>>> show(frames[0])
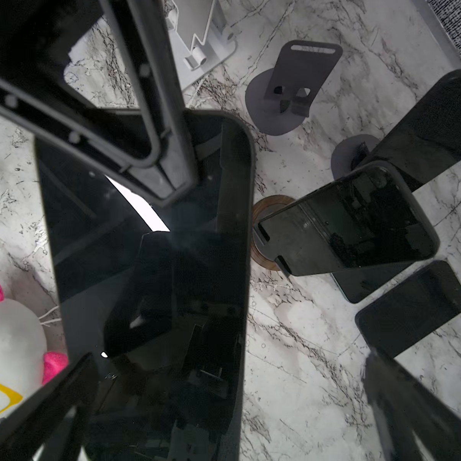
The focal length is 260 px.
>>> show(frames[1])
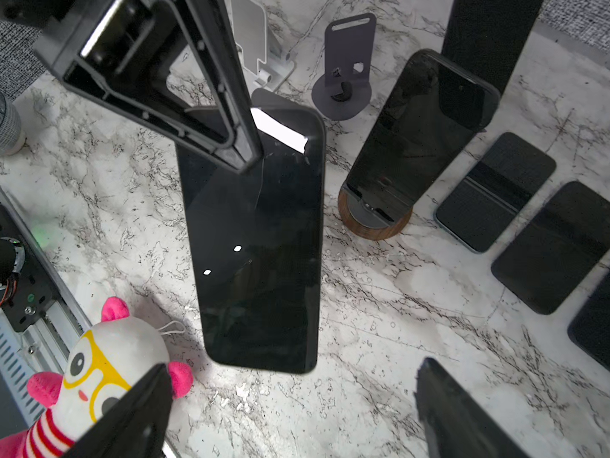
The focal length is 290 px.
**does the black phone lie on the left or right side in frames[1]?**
Right

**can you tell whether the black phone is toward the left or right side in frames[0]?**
Right

